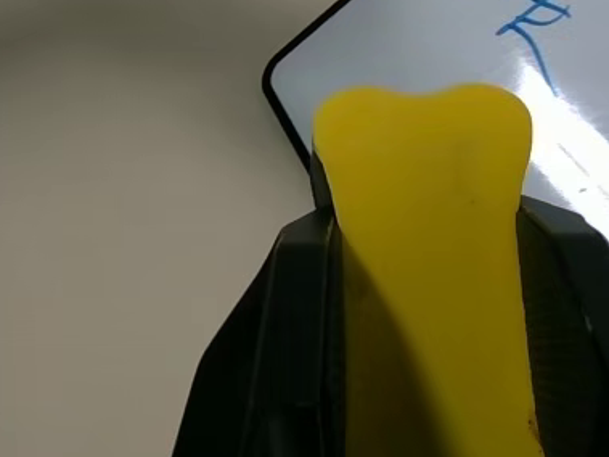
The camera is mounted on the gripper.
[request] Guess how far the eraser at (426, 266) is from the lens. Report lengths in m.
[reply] approx. 0.087 m
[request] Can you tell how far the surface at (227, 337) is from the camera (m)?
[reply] approx. 0.072 m
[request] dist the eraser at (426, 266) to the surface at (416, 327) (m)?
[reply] approx. 0.008 m
